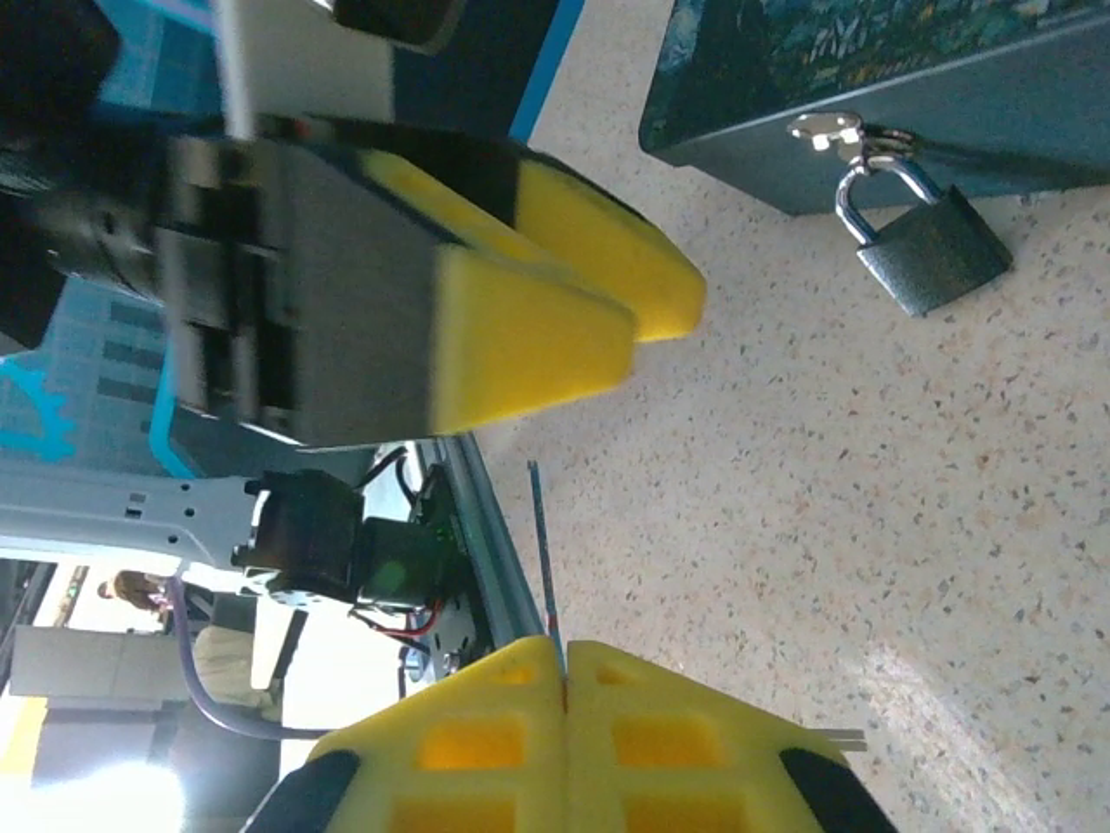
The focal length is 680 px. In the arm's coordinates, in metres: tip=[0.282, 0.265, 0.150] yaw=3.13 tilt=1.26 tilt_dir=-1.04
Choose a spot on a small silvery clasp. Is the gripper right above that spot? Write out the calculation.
Small silvery clasp: pixel (829, 127)
Going straight down, the gripper lands at: (1080, 717)
Gap right in the picture: about 0.016 m, ignoring height (the point only appears left of the landing spot because of the viewpoint)
Gap up in the picture: about 0.143 m
Picture right, in the arm's axes = (cos(yaw), sin(yaw)) = (cos(3.13), sin(3.13)) = (-1.000, 0.012)
Picture up, in the arm's axes = (-sin(yaw), cos(yaw)) = (-0.012, -1.000)
Move = gap right * picture right + gap up * picture up = 0.016 * (-1.000, 0.012) + 0.143 * (-0.012, -1.000) = (-0.018, -0.143) m
Target = tip + move = (0.282, 0.265) + (-0.018, -0.143) = (0.264, 0.122) m
Length of the move = sqrt((-0.018)^2 + (-0.143)^2) = 0.144 m
Lined up (within 0.02 m)? 0.144 >= 0.02, so no
